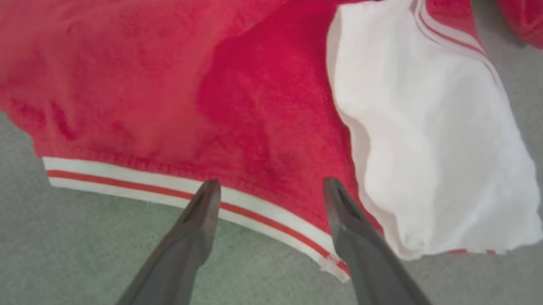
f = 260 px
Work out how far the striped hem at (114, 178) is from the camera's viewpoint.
137 millimeters
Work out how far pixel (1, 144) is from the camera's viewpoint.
152 millimeters
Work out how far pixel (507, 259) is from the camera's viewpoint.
162 millimeters
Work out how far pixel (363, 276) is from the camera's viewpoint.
67 millimeters
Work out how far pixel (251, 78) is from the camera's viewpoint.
153 millimeters
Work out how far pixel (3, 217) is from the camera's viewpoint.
148 millimeters
